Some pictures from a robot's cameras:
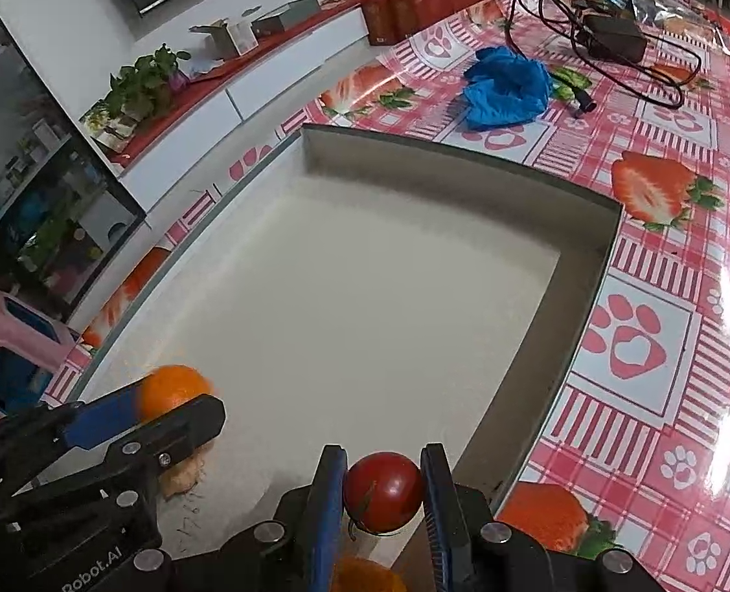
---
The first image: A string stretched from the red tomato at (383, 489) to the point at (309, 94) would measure 1764 mm.
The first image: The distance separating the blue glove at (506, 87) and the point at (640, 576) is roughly 328 mm.
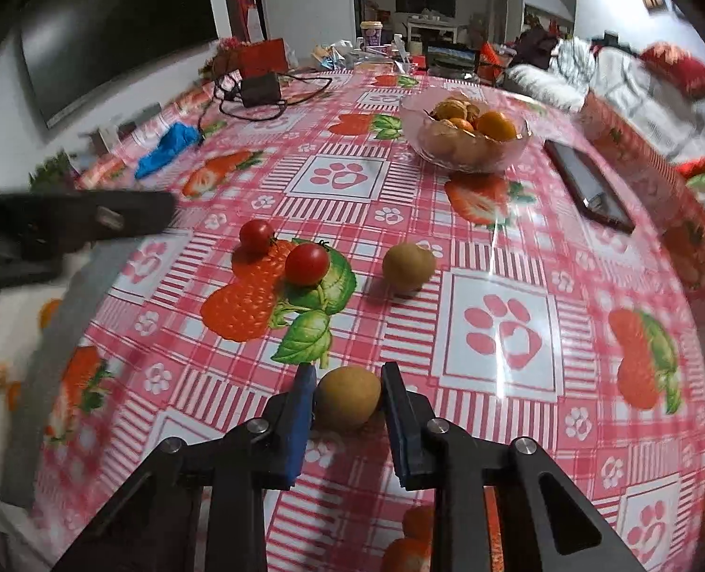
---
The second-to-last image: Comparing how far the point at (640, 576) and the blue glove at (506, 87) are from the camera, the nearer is the point at (640, 576).
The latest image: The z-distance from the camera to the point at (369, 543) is 81 mm.
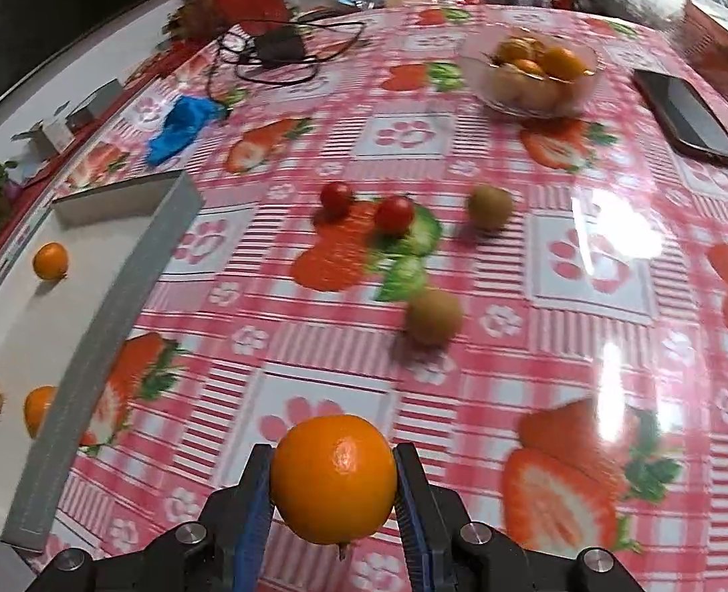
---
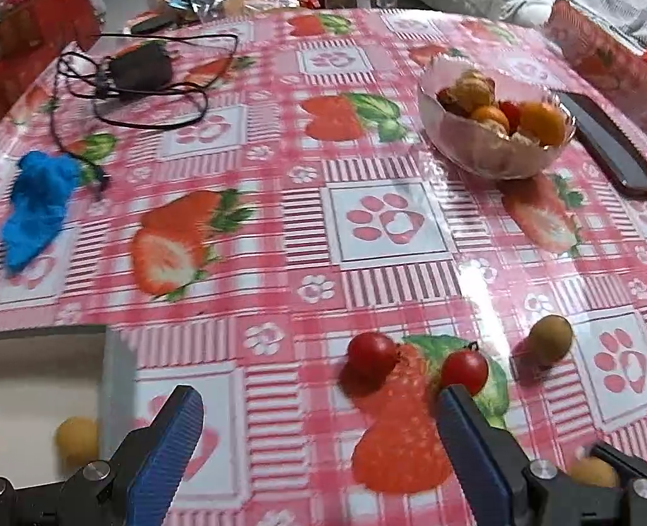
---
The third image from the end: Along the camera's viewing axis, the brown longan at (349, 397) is 101 mm out.
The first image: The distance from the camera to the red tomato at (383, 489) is 98 mm.
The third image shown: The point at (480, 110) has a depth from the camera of 311 mm.
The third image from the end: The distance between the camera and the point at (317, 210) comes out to 201 mm.
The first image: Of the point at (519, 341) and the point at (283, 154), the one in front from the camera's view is the point at (519, 341).
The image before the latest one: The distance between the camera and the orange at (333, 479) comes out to 88 mm.
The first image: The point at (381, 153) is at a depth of 233 mm.
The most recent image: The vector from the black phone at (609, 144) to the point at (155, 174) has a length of 408 mm.
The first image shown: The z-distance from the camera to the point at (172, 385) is 149 mm.
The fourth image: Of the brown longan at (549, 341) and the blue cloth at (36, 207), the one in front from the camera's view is the brown longan.
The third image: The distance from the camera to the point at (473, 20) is 478 mm.
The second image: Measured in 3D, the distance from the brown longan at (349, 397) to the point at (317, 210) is 140 mm.
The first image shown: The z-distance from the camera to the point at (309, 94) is 1574 mm.
